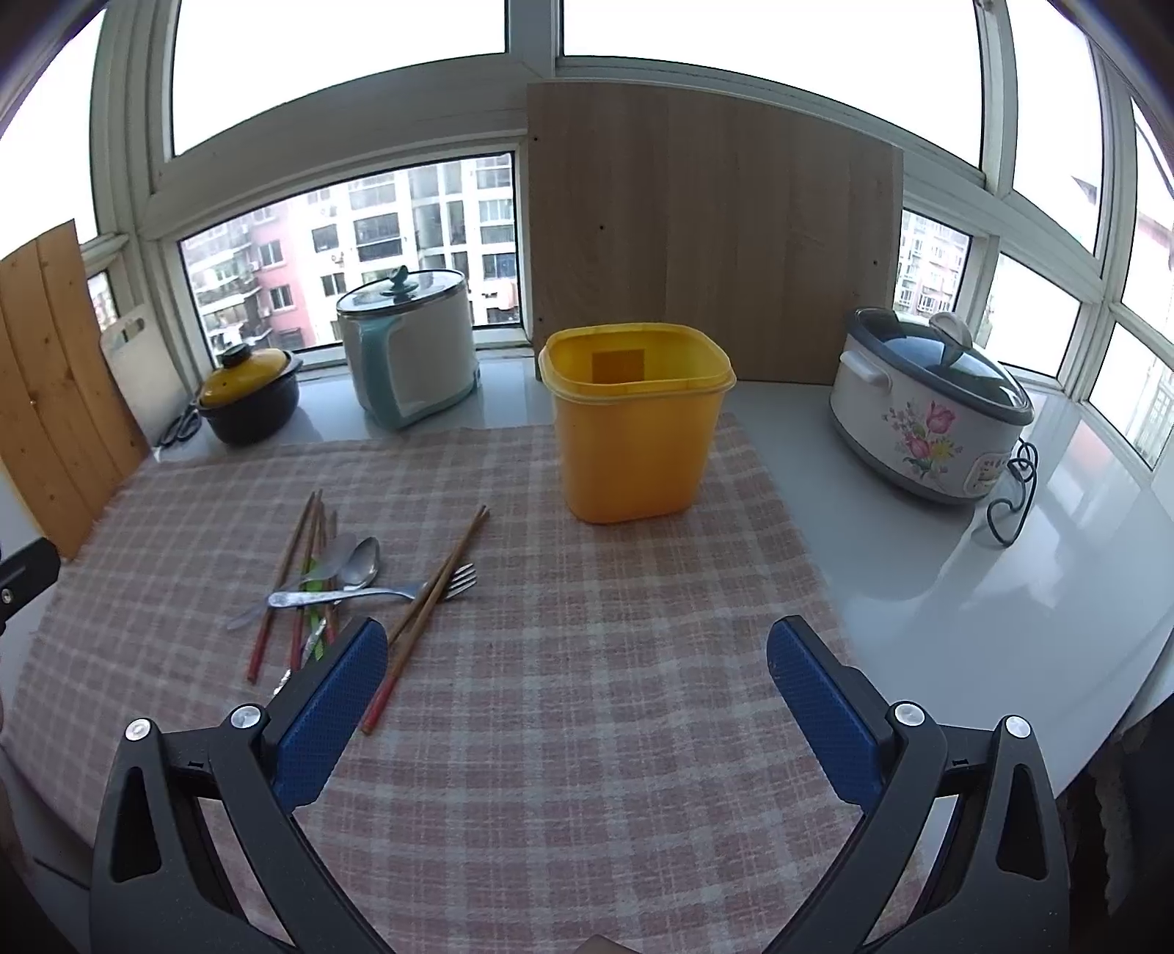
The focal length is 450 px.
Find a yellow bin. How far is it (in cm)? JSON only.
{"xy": [637, 392], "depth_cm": 29.9}
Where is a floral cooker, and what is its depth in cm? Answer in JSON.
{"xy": [923, 402], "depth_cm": 34.7}
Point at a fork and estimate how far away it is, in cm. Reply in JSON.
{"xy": [462, 581], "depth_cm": 34.5}
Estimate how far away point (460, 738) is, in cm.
25.2
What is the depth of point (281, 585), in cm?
33.6
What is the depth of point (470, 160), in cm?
51.0
